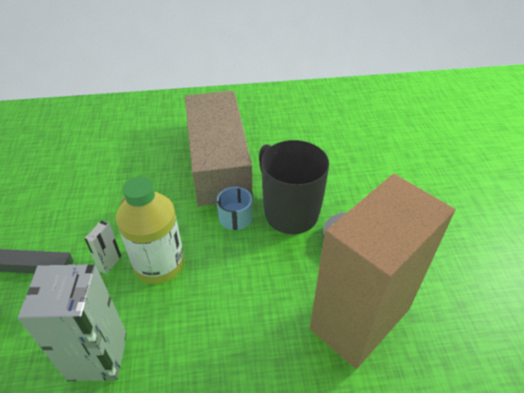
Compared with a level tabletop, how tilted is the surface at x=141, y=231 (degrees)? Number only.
57

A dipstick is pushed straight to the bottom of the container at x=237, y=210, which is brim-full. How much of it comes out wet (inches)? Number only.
1.1

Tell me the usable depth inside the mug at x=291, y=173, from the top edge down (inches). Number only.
3.5

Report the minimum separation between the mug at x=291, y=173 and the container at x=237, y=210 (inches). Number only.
0.5

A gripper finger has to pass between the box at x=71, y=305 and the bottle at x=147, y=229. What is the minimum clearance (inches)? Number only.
2.5

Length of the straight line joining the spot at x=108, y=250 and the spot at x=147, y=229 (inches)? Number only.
3.6

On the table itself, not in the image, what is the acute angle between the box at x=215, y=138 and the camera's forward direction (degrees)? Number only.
10

